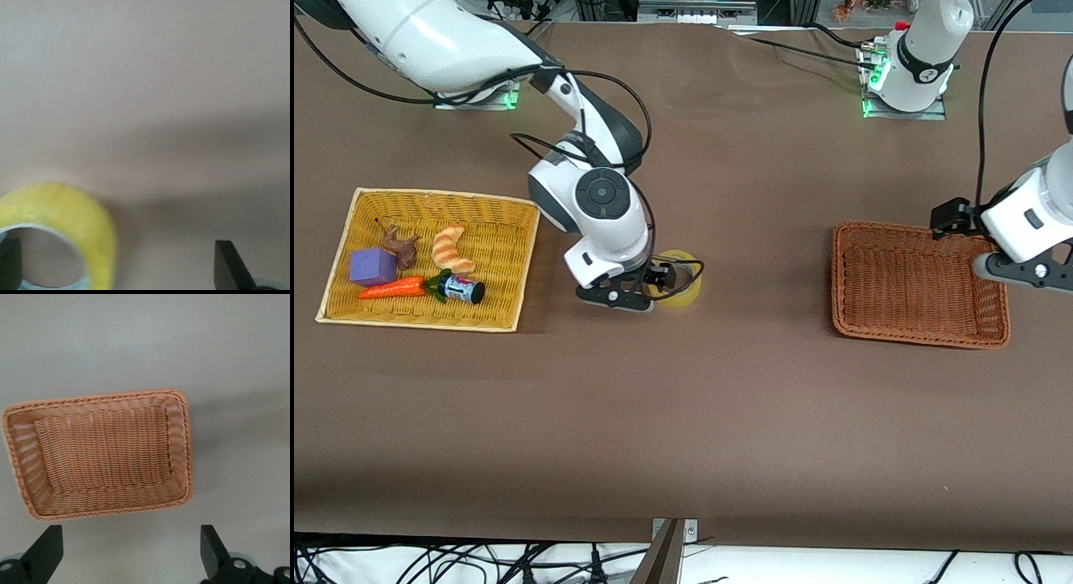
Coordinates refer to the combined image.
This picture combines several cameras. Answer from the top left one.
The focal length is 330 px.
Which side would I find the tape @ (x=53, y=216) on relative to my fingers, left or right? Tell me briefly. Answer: In the photo, the tape @ (x=53, y=216) is found to the left of the gripper.
